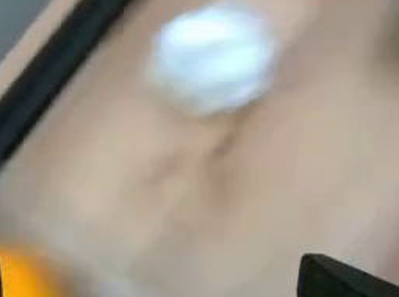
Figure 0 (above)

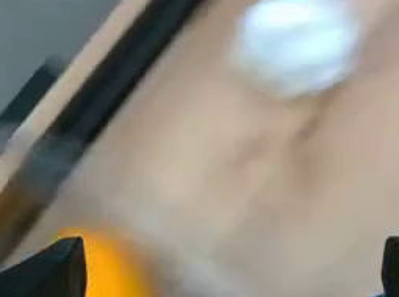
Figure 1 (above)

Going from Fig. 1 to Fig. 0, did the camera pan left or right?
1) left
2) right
2
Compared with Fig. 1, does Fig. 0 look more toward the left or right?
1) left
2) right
2
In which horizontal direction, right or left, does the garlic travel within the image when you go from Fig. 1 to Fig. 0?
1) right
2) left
2
